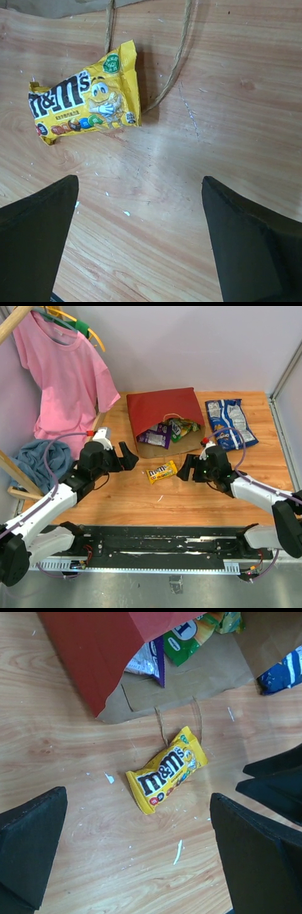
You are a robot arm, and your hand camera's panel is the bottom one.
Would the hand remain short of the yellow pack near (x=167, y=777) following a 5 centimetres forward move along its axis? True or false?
True

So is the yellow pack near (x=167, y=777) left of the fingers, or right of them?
Right

